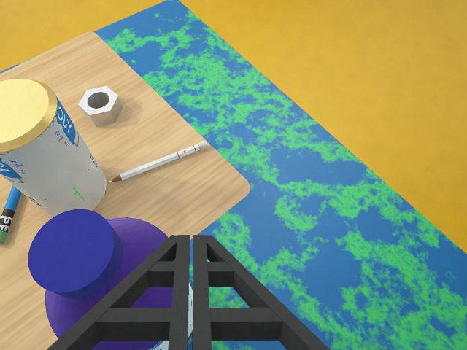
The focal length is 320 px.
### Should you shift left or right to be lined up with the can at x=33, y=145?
Left.

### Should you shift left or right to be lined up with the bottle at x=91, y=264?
Left.

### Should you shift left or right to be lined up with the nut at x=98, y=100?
Left.

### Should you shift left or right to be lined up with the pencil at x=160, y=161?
Left.

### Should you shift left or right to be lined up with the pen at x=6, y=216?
Left.

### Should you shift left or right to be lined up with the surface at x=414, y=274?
Right.

